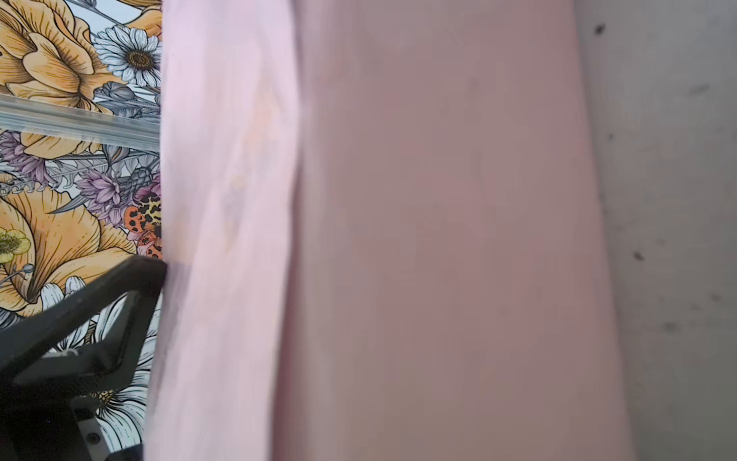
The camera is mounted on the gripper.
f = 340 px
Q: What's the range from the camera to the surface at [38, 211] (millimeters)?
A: 573 mm.
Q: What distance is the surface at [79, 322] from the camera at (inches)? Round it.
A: 4 in.
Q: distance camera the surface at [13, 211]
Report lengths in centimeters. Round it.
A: 55 cm.
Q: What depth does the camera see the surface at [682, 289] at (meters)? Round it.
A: 0.07 m.
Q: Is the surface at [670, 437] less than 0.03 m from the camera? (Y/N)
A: N.
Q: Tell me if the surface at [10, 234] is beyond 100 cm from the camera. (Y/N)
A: N.
